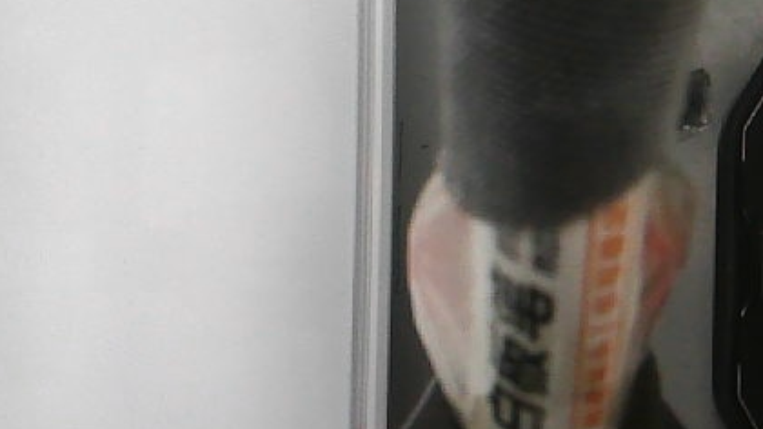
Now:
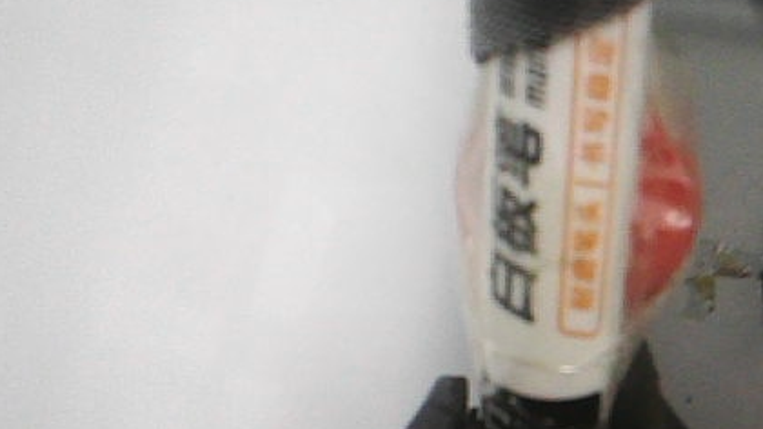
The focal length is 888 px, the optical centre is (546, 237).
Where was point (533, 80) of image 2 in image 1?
moved
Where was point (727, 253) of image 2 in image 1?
hidden
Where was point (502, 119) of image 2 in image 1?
moved
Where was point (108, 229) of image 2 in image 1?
out of view
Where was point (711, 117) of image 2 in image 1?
out of view
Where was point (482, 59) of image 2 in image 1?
moved
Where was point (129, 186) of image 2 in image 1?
out of view
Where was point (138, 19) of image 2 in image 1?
out of view
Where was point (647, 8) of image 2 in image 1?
moved
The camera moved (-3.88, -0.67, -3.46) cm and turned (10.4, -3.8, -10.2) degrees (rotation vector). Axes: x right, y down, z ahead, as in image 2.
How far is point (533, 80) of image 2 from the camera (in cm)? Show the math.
Match in image 1: it moved, so can't triangulate
Depth by eye ≈ 9.1 cm
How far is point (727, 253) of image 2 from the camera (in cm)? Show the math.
Match in image 1: hidden, so can't triangulate
Depth by eye ≈ 104.1 cm
